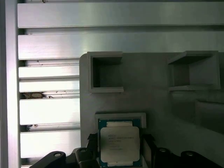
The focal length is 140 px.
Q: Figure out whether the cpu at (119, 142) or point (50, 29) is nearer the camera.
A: The cpu at (119, 142)
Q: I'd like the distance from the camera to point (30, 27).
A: 171 millimetres
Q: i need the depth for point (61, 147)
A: 168 millimetres
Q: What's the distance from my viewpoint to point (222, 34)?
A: 180 millimetres
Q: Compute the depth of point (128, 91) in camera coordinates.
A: 167 millimetres
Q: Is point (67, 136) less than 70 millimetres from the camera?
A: No
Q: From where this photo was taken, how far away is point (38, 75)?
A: 170 millimetres
